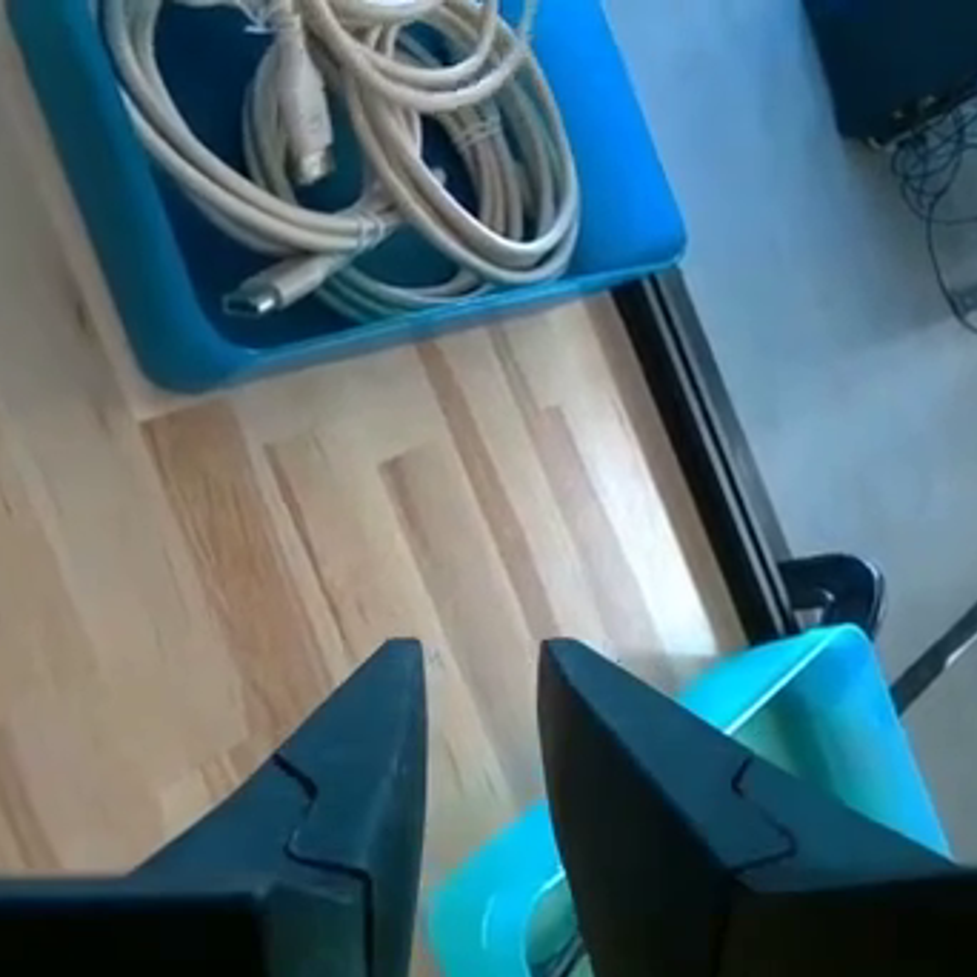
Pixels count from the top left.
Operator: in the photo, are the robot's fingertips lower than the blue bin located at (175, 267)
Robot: yes
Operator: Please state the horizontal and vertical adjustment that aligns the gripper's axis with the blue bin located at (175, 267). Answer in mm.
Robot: left by 81 mm, up by 27 mm
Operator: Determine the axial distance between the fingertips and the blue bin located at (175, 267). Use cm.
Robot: approximately 19.3 cm
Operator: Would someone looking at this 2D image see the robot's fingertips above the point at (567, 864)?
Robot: yes
